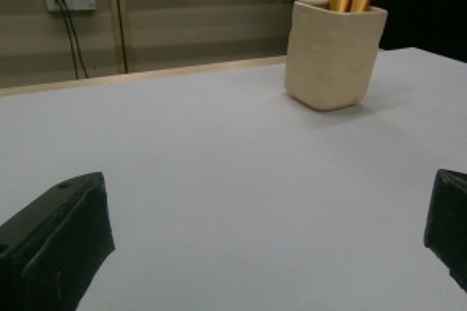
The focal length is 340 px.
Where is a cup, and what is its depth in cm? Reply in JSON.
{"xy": [336, 54], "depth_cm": 35.6}
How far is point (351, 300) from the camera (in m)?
0.19
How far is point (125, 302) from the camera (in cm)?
18.1
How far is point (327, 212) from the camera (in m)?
0.25
